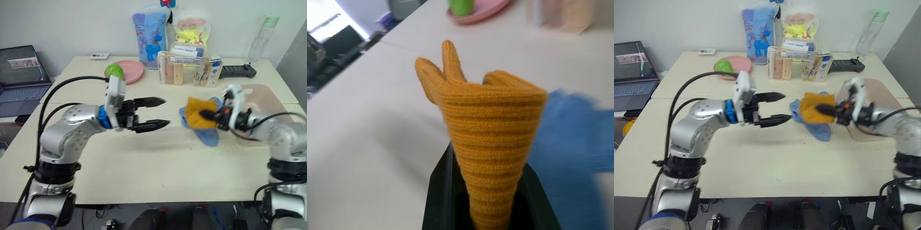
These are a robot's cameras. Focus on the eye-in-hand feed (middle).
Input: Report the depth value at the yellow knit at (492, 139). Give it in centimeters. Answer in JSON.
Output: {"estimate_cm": 5.1}
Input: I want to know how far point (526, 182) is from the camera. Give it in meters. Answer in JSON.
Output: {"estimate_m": 0.063}
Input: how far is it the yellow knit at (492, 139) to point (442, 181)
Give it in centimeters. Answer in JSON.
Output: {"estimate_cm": 2.4}
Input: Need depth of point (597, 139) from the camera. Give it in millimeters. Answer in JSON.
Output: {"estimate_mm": 203}
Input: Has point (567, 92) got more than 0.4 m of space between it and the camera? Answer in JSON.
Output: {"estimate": false}
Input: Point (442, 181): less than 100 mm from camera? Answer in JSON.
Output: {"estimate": true}
